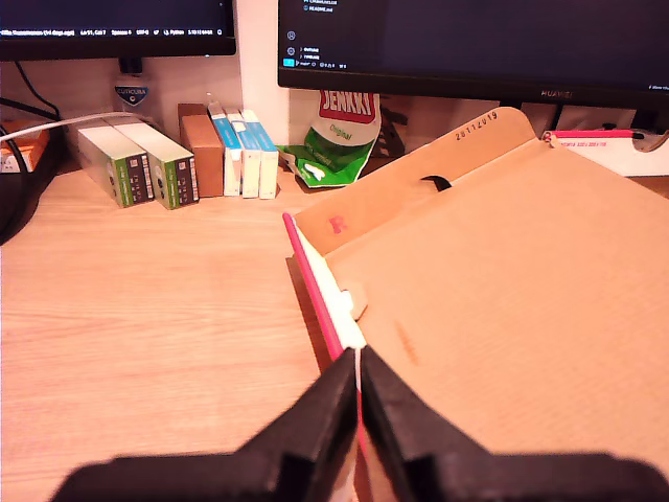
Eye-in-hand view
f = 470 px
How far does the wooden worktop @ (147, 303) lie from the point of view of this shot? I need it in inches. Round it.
13 inches.
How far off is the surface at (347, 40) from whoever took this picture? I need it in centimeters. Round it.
45 centimeters.
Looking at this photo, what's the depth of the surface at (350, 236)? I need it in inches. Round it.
16 inches.
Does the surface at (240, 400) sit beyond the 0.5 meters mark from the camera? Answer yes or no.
No.
